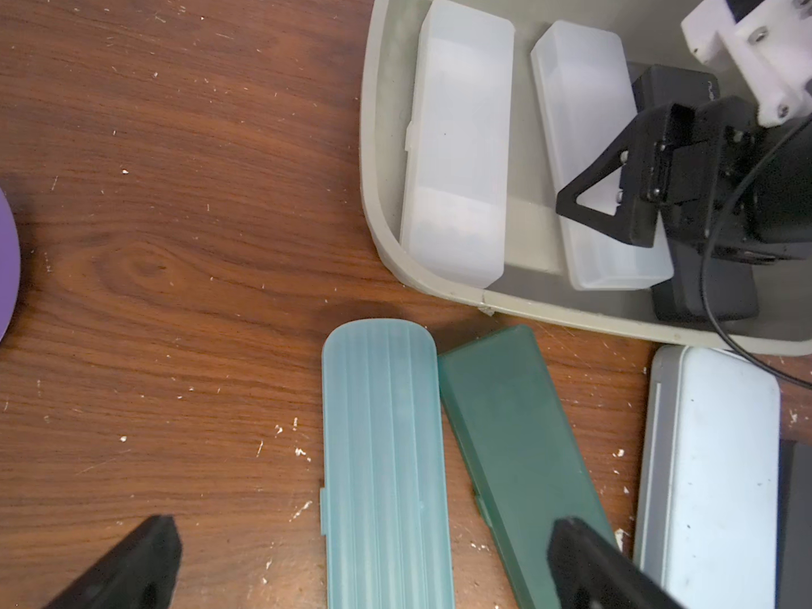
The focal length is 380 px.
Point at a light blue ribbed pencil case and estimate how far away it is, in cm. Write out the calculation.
Location: (383, 494)
Opposite edges: (325, 476), (444, 467)
Size in the image = sqrt((444 - 325)**2 + (476 - 467)**2) = 119 px
Actual size ~ 7.5 cm
Depth = focal length * actual size / size in the image = 380 * 7.5 / 119 = 23.9 cm
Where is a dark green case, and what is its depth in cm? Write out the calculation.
Location: (497, 391)
Opposite edges: (476, 497), (581, 455)
Size in the image = sqrt((581 - 476)**2 + (497 - 455)**2) = 113 px
Actual size ~ 7.4 cm
Depth = focal length * actual size / size in the image = 380 * 7.4 / 113 = 24.9 cm
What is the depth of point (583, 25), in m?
0.326
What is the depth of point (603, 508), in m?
0.273
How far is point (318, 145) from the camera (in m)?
0.284
